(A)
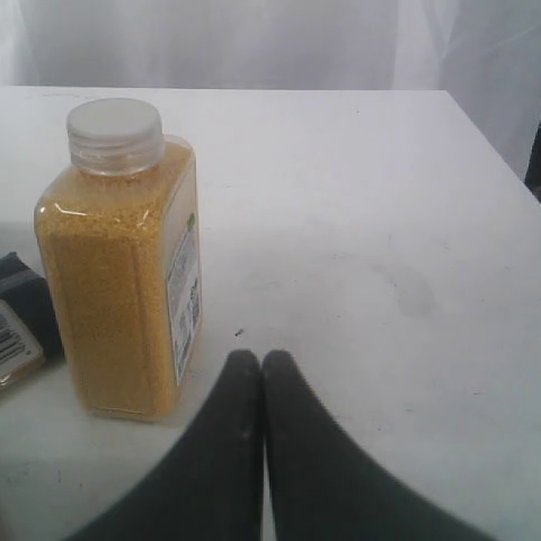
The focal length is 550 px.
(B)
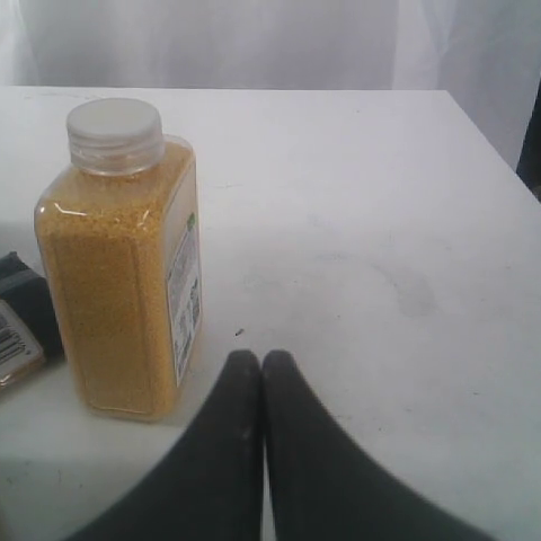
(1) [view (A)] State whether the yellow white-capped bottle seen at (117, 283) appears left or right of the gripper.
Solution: left
